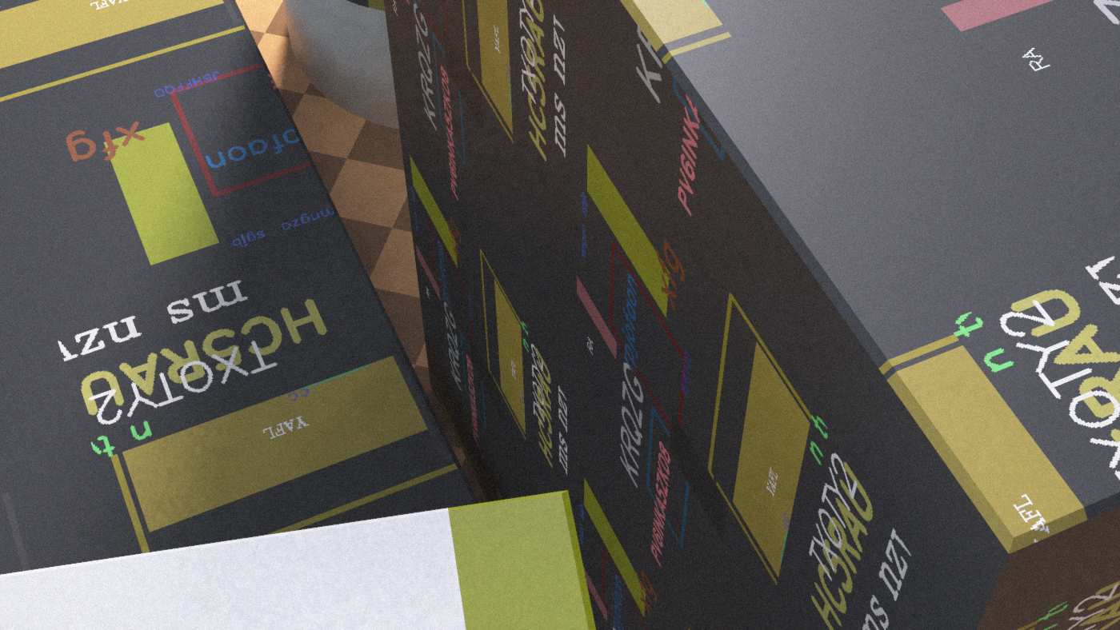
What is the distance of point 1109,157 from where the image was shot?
0.157 meters

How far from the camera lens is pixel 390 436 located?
33.1 cm

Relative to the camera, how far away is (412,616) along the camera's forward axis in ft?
0.530

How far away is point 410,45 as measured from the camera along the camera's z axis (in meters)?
0.271

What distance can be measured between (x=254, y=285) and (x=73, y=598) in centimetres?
19.6

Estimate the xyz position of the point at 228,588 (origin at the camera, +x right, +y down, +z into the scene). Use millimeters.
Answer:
(-33, 27, 164)

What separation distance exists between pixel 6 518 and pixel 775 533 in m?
0.191

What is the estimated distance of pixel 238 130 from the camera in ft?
1.256

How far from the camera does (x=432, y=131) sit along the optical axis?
27.8cm

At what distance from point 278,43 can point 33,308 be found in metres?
0.118

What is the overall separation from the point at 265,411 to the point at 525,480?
62mm

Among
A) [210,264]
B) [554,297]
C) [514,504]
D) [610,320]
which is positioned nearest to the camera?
[514,504]

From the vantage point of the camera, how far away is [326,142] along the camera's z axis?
415mm

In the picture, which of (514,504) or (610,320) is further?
(610,320)

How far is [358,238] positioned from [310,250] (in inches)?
1.43

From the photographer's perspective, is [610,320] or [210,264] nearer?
[610,320]

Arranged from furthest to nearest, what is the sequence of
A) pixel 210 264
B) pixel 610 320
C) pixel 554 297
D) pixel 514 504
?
pixel 210 264, pixel 554 297, pixel 610 320, pixel 514 504

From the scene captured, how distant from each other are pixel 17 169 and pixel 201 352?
0.235 ft

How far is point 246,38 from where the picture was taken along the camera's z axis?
1.317ft

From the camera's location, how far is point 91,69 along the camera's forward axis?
1.297ft

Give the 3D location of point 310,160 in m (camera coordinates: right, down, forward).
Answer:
(-0.058, -0.036, 0.378)

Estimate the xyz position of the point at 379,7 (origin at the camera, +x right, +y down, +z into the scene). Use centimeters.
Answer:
(-4.2, -7.2, 38.6)
